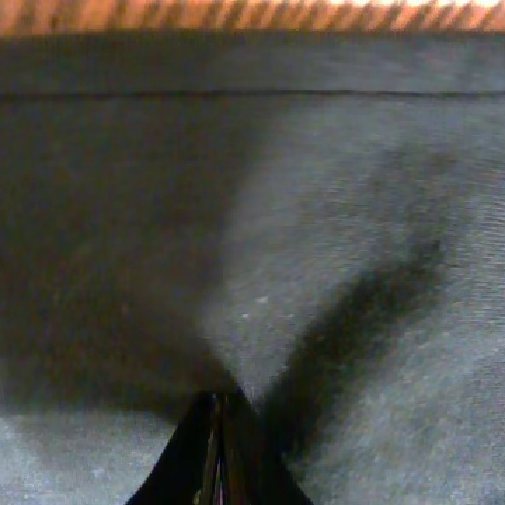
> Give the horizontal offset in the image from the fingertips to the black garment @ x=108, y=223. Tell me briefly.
Measured left/right from the fingertips, the black garment @ x=108, y=223 sits 1.9 cm left.
